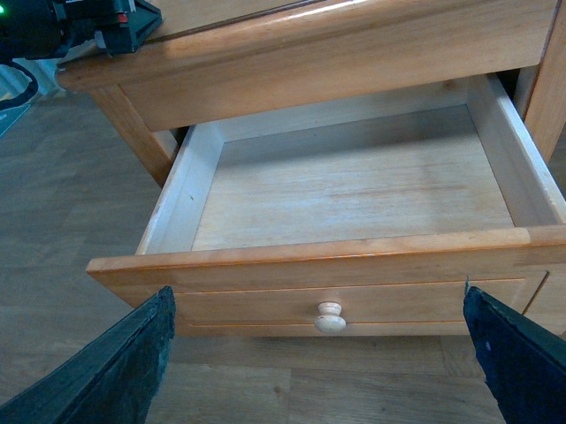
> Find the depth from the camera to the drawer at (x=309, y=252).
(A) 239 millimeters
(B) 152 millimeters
A
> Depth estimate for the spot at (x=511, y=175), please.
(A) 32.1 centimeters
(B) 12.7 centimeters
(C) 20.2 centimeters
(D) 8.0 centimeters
A
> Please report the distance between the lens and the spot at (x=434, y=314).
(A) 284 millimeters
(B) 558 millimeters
A
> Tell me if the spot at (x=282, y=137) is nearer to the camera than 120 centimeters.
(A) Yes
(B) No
A
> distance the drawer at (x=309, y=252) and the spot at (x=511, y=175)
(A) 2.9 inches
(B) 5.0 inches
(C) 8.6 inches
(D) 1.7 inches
C
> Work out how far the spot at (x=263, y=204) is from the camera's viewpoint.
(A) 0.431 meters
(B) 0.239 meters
A
